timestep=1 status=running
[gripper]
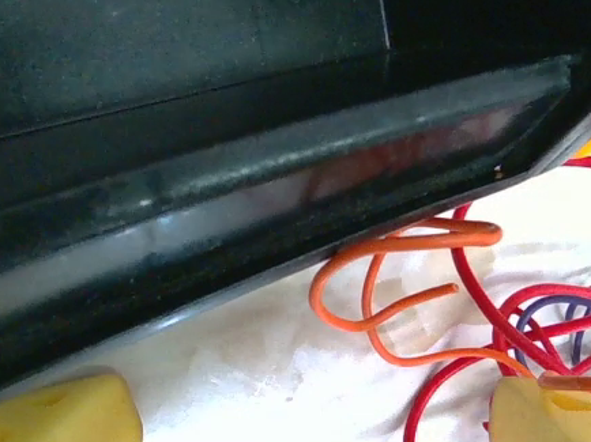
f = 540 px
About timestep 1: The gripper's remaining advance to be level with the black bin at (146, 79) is 19 mm.
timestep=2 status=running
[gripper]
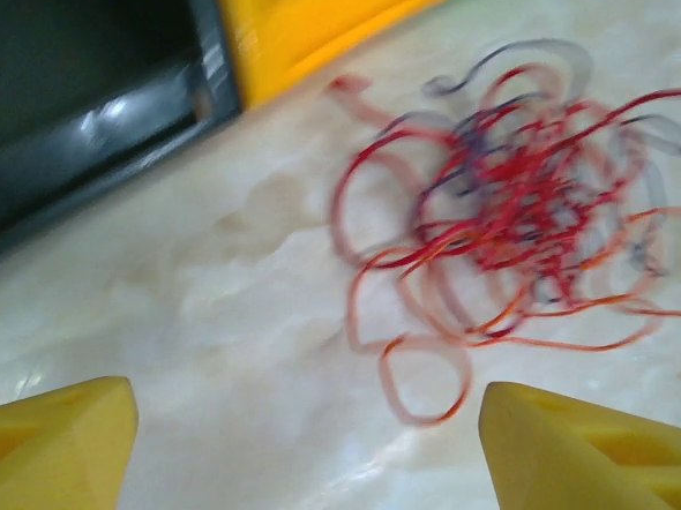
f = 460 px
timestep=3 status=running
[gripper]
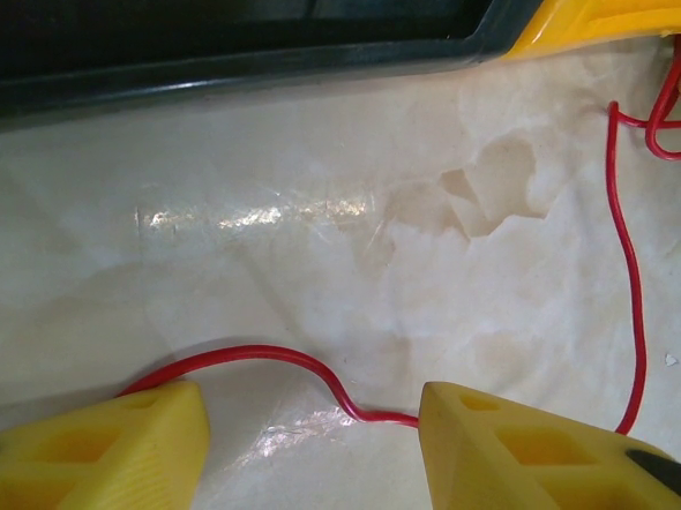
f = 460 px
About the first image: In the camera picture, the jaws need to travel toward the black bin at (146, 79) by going up.
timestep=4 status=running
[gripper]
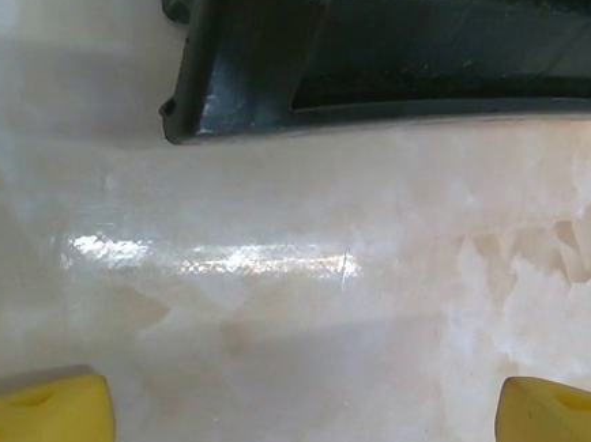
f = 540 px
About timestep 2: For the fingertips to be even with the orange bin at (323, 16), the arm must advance 102 mm.
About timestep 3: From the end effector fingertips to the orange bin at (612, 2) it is 106 mm.
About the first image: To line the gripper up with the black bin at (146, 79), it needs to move 26 mm left.
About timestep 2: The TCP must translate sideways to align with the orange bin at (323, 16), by 5 mm right.
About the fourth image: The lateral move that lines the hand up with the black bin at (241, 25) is 8 mm left.
